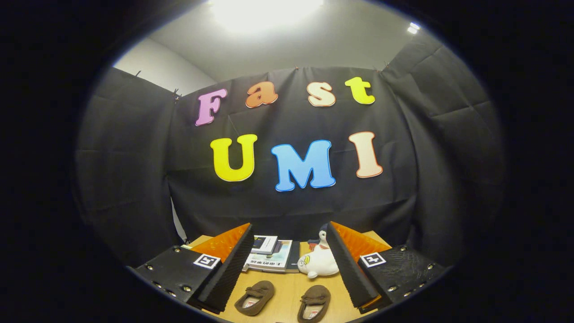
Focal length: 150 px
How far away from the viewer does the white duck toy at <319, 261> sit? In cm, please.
41.8 centimetres

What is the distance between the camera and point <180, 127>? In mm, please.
897 millimetres

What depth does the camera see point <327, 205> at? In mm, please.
814 millimetres

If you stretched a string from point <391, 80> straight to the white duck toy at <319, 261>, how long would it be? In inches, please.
52.8 inches

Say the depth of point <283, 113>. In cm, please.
86.4 centimetres

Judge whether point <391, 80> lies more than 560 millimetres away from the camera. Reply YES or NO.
YES

